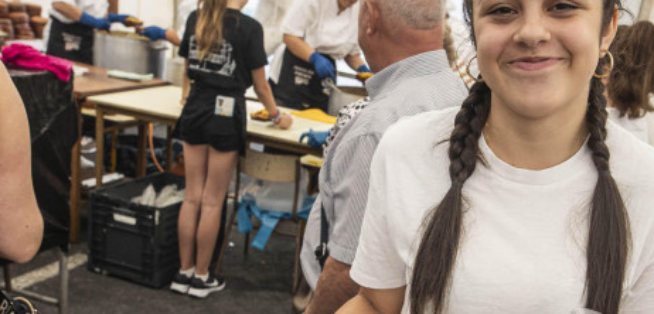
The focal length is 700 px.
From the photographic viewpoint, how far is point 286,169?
4562 millimetres

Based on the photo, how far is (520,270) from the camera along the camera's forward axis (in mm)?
1154

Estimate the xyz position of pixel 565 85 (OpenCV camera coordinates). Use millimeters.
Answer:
(389, -116, 1108)

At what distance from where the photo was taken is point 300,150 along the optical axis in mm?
4557

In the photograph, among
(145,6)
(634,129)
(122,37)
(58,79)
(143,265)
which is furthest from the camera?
(145,6)

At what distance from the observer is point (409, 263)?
1236 millimetres

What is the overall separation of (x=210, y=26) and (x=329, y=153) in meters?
2.08

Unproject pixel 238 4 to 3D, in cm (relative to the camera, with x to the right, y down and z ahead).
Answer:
(-48, -86, 418)

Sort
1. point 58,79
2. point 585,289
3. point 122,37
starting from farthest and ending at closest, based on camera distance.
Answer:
point 122,37 → point 58,79 → point 585,289

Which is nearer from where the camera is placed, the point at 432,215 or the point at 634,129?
the point at 432,215

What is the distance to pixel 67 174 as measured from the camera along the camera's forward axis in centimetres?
414

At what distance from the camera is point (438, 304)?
3.94 feet

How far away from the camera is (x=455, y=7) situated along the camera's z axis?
24.0 ft

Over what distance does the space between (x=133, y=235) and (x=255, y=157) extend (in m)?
0.89

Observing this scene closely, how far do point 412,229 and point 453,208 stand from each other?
0.09 metres

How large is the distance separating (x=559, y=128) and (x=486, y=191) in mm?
169

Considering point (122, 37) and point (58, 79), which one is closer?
point (58, 79)

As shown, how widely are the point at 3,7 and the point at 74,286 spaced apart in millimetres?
5694

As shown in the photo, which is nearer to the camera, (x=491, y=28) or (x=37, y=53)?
(x=491, y=28)

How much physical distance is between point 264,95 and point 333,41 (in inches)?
76.3

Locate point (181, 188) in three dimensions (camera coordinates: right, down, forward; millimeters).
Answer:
(-946, 222, 4862)

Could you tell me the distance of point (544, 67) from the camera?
110 cm

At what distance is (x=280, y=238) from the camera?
592 cm
